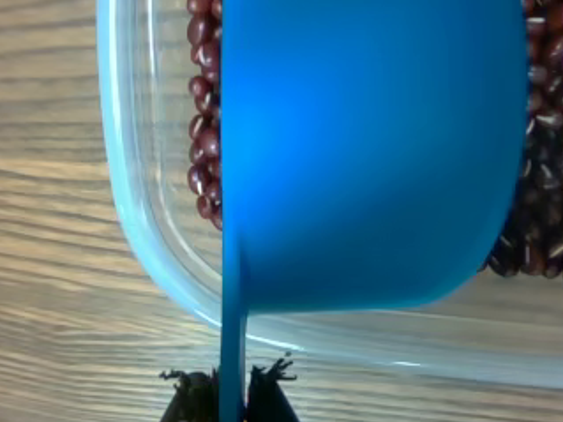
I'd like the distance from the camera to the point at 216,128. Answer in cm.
Somewhere near 14.0 centimetres.

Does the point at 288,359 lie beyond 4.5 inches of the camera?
Yes

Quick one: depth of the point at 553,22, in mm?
Estimated at 131 millimetres.

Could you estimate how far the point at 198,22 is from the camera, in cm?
About 13.5 centimetres.

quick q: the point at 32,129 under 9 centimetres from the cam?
No

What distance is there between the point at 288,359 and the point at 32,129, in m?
Just about 0.130 metres.

